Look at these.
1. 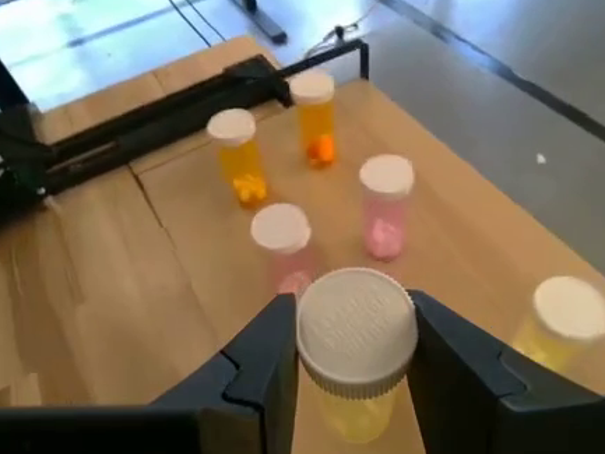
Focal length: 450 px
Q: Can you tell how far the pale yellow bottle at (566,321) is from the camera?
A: 0.164 m
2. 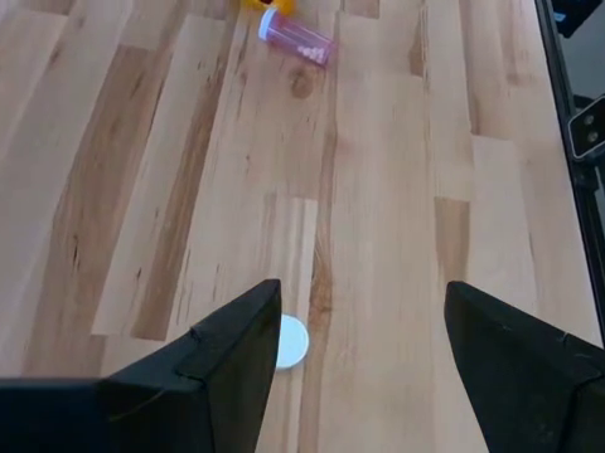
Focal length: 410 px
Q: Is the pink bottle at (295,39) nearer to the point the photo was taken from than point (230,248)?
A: No
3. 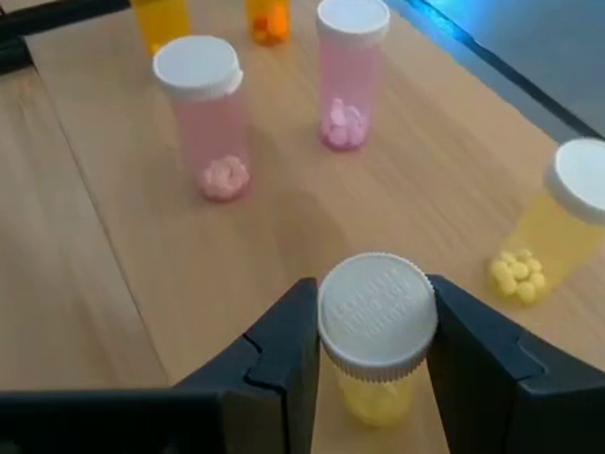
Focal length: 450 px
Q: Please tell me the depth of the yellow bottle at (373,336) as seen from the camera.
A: 0.087 m
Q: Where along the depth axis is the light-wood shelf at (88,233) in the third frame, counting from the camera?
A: 0.357 m
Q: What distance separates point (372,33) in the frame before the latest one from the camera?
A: 0.389 m
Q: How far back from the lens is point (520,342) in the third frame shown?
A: 0.070 m
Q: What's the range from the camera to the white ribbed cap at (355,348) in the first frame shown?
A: 0.087 m
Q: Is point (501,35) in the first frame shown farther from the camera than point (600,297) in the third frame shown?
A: Yes
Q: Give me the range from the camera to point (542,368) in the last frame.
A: 0.061 m
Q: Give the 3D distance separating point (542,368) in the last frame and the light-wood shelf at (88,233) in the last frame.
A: 0.357 m
